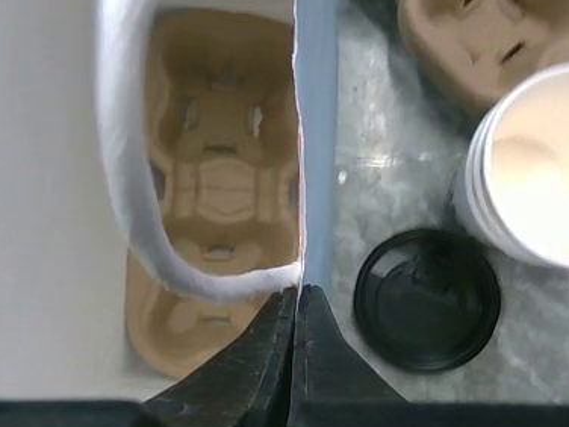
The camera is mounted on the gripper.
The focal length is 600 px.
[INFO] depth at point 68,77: 39.5 cm
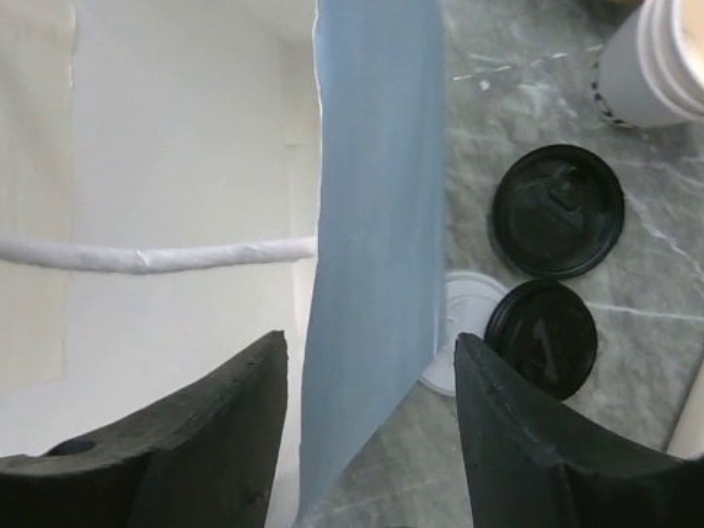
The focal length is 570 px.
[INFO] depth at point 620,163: 39.7 cm
